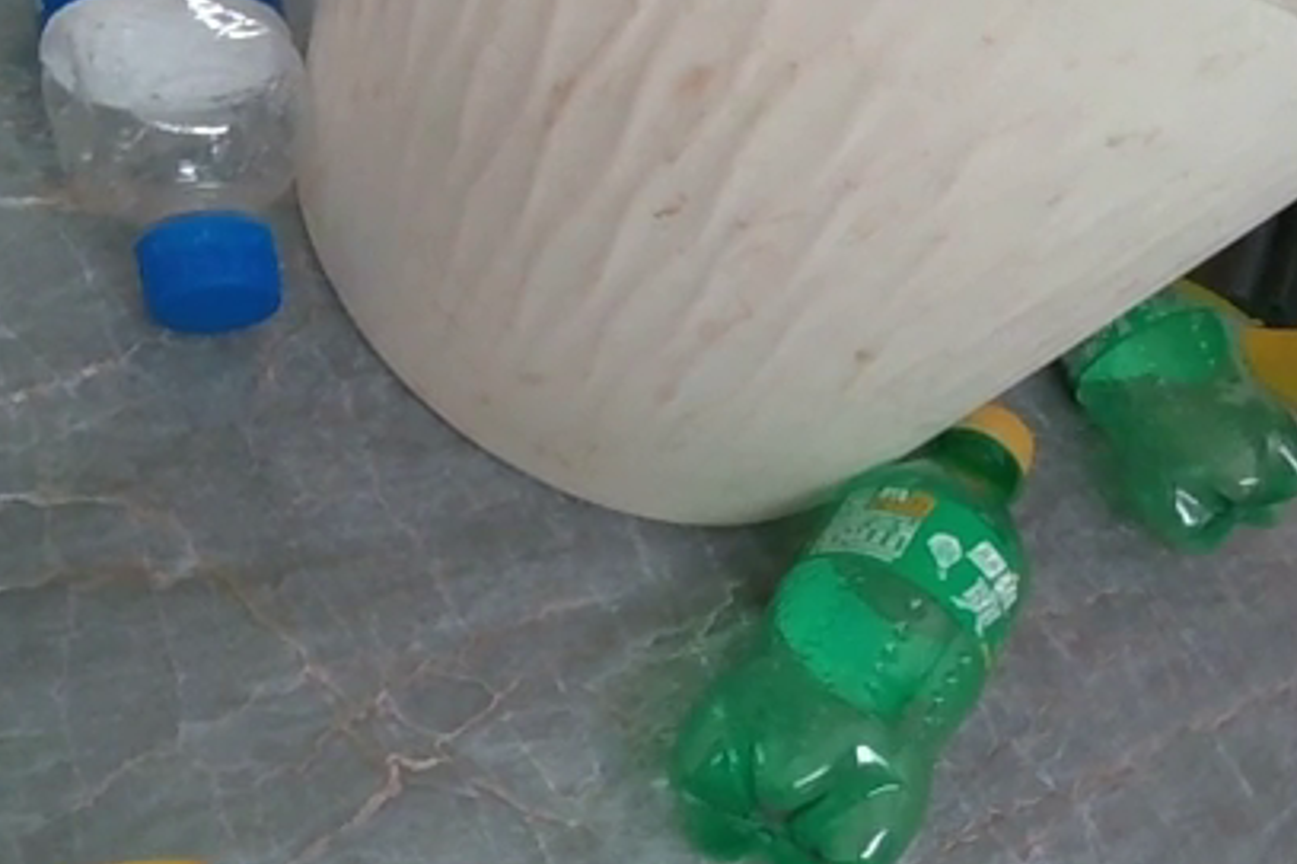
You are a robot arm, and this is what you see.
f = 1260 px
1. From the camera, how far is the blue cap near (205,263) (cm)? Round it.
29cm.
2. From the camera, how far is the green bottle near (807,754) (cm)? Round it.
28cm.
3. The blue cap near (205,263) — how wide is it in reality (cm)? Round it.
Probably around 3cm.
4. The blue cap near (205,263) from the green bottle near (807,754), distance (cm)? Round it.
About 18cm apart.
